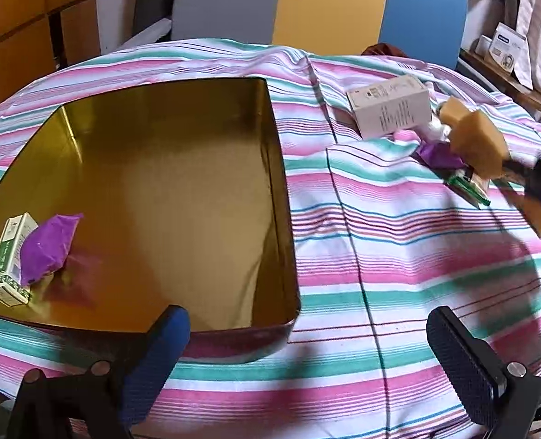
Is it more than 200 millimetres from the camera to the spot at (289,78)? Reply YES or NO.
YES
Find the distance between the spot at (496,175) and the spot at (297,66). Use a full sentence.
The spot at (496,175) and the spot at (297,66) sit about 352 millimetres from each other.
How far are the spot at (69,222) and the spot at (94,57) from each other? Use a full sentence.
The direct distance between the spot at (69,222) and the spot at (94,57) works out to 1332 millimetres.
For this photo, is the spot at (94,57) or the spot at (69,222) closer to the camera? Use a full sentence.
Weighing the spot at (94,57) against the spot at (69,222) for camera distance, the nearer is the spot at (69,222).
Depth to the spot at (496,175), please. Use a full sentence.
The camera is separated from the spot at (496,175) by 238 millimetres.
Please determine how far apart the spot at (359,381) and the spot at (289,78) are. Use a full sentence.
The real-world distance between the spot at (359,381) and the spot at (289,78) is approximately 392 millimetres.
